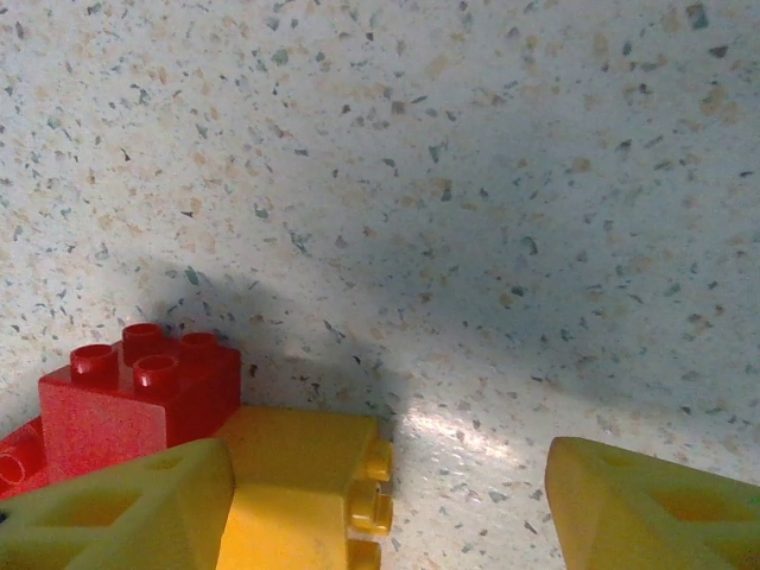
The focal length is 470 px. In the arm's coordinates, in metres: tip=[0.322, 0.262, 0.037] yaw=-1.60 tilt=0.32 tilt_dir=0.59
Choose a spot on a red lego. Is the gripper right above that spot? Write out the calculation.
Red lego: at (144, 394)
Spot straight below the gripper: (406, 407)
Gap right in the image: about -0.051 m
Gap up in the image: about 0.012 m
Image right, in the arm's axes = (cos(yaw), sin(yaw)) = (cos(-1.60), sin(-1.60)) = (-0.029, -1.000)
Image up, in the arm's axes = (-sin(yaw), cos(yaw)) = (1.000, -0.029)
Move = gap right * image right + gap up * image up = -0.051 * (-0.029, -1.000) + 0.012 * (1.000, -0.029) = (0.013, 0.051) m
New position = tip + move = (0.322, 0.262) + (0.013, 0.051) = (0.335, 0.313) m
Distance to move = sqrt(0.013^2 + 0.051^2) = 0.053 m
Lined up (within 0.02 m)? 0.053 >= 0.02, so no
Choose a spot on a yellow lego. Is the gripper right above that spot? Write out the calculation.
Yellow lego: at (310, 468)
Spot straight below the gripper: (406, 407)
Gap right in the image: about -0.017 m
Gap up in the image: about -0.004 m
Image right, in the arm's axes = (cos(yaw), sin(yaw)) = (cos(-1.60), sin(-1.60)) = (-0.029, -1.000)
Image up, in the arm's axes = (-sin(yaw), cos(yaw)) = (1.000, -0.029)
Move = gap right * image right + gap up * image up = -0.017 * (-0.029, -1.000) + (-0.004) * (1.000, -0.029) = (-0.004, 0.017) m
New position = tip + move = (0.322, 0.262) + (-0.004, 0.017) = (0.318, 0.279) m
Distance to move = sqrt((-0.004)^2 + 0.017^2) = 0.017 m
Lined up (within 0.02 m)? 0.017 < 0.02, so yes
